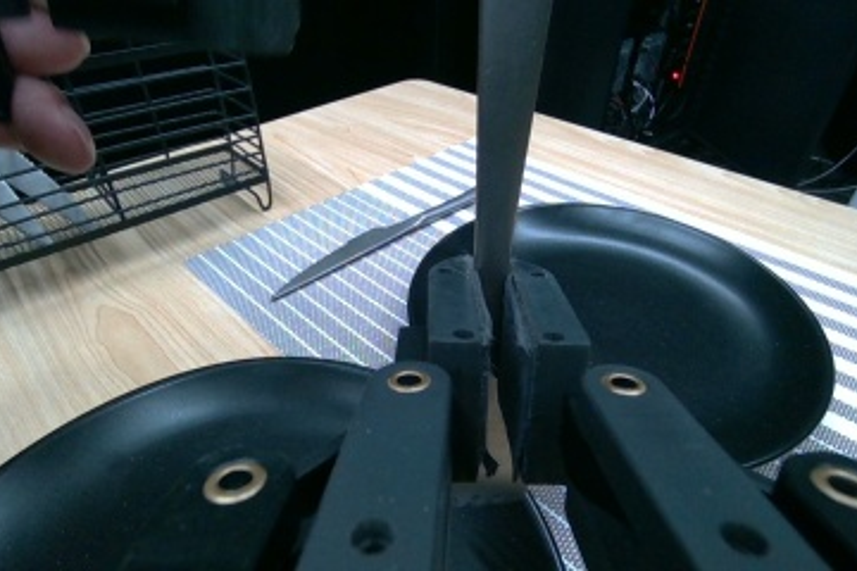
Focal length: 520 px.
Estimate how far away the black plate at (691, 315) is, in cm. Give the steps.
Actual size: about 19.9 cm
Edges: (531, 209), (823, 414)
Apparent size = sqrt((823 - 531)^2 + (414 - 209)^2) = 357 px
Depth = focal length * actual size / apparent size = 520 * 19.9 / 357 = 29.0 cm
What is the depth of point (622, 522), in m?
0.059
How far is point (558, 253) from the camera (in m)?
0.338
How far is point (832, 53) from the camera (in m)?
1.252
